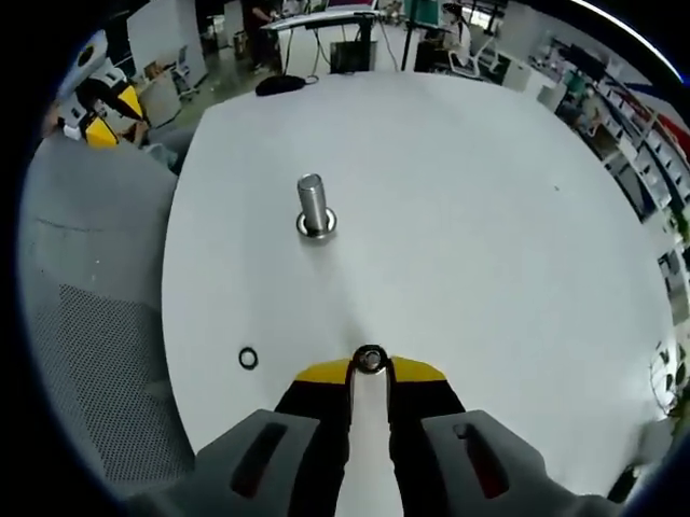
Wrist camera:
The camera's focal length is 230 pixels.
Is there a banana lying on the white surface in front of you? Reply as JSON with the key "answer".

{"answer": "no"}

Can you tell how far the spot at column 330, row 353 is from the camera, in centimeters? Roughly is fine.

16 cm.

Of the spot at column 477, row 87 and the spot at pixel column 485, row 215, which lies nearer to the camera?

The spot at pixel column 485, row 215.

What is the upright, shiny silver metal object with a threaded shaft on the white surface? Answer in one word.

Bolt

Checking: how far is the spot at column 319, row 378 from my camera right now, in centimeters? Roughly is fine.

8 cm.

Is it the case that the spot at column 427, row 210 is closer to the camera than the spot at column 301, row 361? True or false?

False.

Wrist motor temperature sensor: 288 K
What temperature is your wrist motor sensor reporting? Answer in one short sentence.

The wrist motor sensor reads 288 K.

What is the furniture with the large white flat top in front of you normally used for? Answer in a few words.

Working or putting things on

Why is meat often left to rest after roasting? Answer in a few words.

To help it keep its juices

